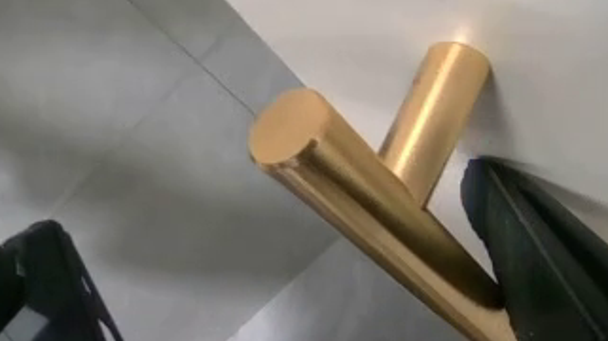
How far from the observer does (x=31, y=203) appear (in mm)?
674

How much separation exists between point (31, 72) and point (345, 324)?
1.874 ft

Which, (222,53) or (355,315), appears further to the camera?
(355,315)

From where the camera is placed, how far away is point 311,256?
0.95 m

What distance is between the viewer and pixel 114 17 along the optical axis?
0.57m

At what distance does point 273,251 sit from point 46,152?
372 millimetres

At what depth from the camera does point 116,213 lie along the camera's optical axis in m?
0.73

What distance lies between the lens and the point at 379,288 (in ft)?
2.99

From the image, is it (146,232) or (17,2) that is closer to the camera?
(17,2)

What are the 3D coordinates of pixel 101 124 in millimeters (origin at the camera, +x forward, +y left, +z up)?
(640, 214, 50)

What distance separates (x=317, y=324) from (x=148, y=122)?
44.5 centimetres

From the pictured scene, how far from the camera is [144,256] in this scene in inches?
31.49

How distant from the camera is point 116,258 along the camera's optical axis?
2.565ft

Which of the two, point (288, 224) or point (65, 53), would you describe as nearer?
point (65, 53)

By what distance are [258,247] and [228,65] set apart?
306mm

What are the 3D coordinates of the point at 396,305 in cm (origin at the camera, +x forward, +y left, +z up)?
(88.4, -12.2, -18.5)

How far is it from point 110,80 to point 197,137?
0.13 meters

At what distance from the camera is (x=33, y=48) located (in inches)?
22.01

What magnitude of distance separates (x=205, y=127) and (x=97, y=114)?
0.12m

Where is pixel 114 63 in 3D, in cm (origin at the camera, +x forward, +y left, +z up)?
(60.3, 18.7, 10.7)

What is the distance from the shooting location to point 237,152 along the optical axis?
742 mm
